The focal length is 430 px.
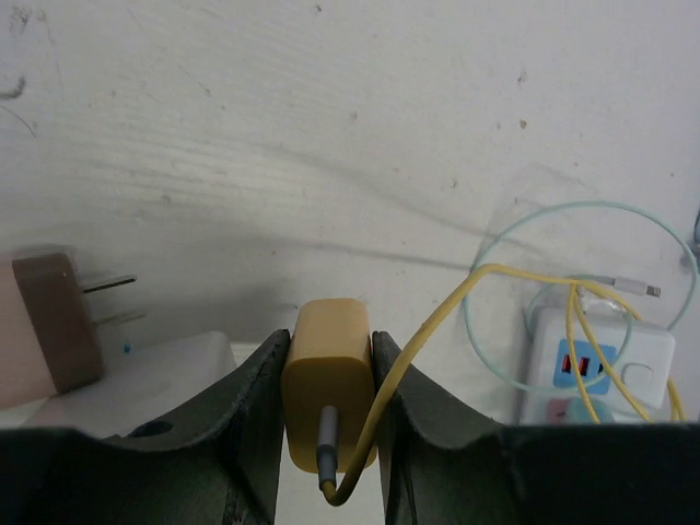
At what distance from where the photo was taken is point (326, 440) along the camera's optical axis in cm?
10.5

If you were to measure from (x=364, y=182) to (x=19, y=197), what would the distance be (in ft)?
0.43

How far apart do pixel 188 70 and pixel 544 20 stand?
0.22 metres

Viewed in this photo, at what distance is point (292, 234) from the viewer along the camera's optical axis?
7.37 inches

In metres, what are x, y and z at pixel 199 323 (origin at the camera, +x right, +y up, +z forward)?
(-0.063, -0.023, 0.170)

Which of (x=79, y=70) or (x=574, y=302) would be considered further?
(x=574, y=302)

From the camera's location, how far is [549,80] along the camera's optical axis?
10.73 inches

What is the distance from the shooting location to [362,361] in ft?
0.37

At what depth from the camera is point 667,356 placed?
26.2 centimetres

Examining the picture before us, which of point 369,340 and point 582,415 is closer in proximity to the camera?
point 369,340

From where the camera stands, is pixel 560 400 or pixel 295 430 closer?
pixel 295 430

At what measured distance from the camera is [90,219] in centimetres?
14.2

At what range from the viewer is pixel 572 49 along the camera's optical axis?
282 millimetres

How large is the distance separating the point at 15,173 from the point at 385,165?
14.5 centimetres

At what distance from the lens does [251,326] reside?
0.18m

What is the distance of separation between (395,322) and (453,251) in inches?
2.17

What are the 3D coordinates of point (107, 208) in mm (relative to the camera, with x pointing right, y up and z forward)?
(-85, 20, 145)

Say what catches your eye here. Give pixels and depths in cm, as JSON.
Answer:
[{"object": "yellow plug", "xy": [328, 377], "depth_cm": 11.2}, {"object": "pink-and-brown two-pin plug", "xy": [49, 323], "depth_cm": 11.8}, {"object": "strip", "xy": [596, 366], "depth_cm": 27.2}]
